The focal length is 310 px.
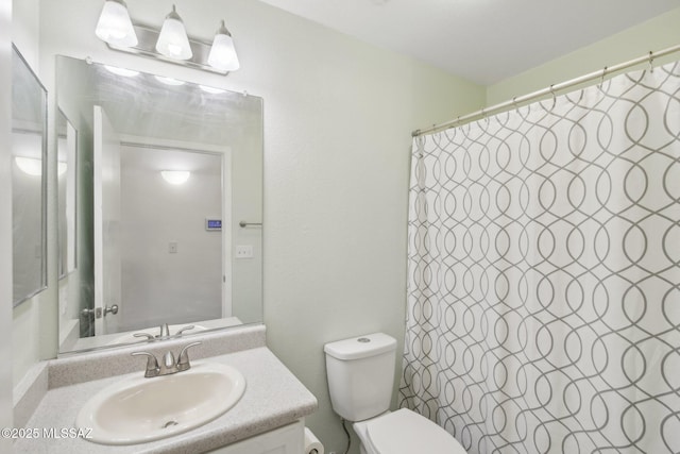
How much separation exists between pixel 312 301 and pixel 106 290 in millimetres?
860

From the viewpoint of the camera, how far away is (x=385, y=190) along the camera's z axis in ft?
5.99

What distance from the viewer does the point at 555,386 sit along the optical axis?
4.20 ft

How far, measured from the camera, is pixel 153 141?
4.11 ft

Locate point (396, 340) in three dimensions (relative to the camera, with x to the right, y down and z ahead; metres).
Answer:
(0.34, 0.67, 1.85)

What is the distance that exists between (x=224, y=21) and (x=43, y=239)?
42.6 inches

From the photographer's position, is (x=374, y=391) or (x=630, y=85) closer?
(x=630, y=85)

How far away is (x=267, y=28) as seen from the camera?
4.70 ft

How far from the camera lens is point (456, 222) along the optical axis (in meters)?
1.66

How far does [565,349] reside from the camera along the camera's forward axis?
1.25 meters

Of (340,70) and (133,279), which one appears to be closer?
(133,279)

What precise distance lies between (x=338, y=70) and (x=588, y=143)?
1164 mm

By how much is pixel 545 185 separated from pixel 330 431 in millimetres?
1589

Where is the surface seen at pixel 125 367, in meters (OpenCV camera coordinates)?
(-0.79, 0.52, 1.15)

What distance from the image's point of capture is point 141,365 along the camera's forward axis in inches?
46.4

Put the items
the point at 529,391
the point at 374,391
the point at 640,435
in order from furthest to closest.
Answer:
the point at 374,391 > the point at 529,391 > the point at 640,435

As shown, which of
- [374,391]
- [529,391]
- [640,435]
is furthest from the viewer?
[374,391]

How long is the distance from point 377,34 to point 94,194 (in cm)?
151

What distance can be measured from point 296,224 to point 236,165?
39 cm

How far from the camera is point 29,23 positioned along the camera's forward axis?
97 centimetres

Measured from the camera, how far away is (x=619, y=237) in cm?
110

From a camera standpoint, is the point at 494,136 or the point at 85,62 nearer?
the point at 85,62

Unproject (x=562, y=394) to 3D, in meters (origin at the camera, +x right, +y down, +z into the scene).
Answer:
(0.90, 0.68, 1.26)
